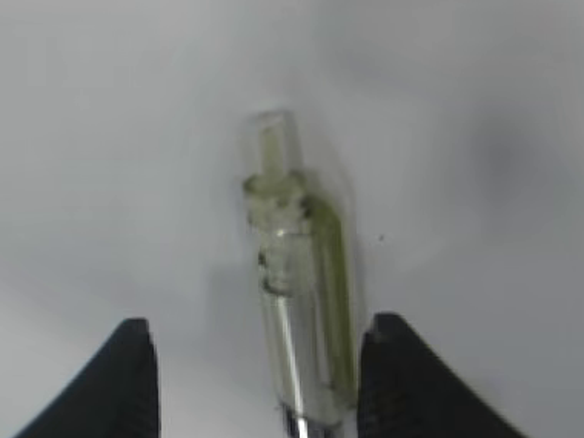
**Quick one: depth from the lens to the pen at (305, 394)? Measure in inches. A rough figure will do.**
about 6 in

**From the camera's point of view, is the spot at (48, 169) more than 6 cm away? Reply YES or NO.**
YES

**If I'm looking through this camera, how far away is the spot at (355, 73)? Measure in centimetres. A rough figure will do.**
about 12 cm

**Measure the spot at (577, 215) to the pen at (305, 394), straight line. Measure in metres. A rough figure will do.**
about 0.06 m

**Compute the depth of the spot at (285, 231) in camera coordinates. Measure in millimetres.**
about 129 mm

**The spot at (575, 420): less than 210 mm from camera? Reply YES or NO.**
YES

